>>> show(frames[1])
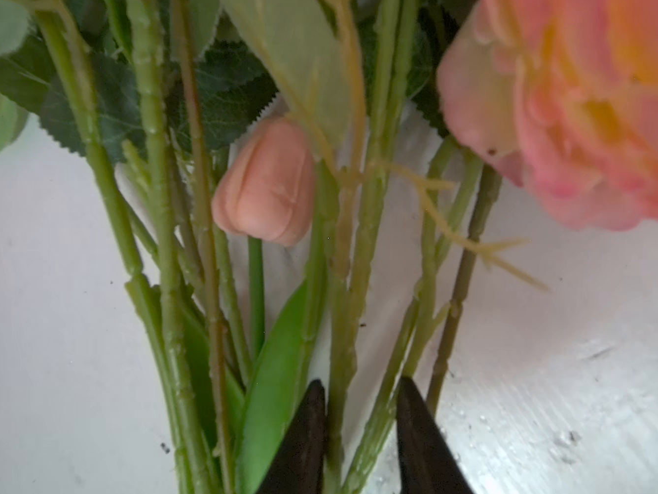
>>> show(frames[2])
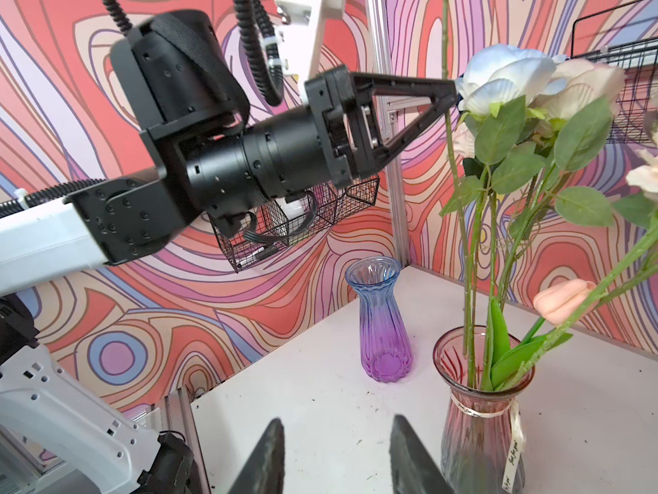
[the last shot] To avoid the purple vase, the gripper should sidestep left.
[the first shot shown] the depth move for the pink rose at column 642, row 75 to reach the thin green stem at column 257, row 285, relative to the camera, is farther
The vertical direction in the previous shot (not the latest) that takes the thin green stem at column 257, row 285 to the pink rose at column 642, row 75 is up.
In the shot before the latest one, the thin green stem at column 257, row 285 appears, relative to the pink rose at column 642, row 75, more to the left.
